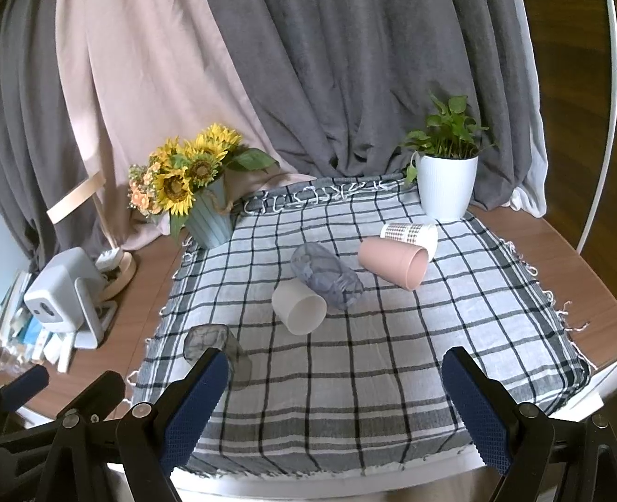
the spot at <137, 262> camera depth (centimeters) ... 72.3
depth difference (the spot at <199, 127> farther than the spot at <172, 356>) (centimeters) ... 20.8
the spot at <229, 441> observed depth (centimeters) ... 30.0
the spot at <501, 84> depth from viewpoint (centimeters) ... 41.3
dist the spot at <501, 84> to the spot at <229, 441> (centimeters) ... 77.9
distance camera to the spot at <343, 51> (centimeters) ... 54.5
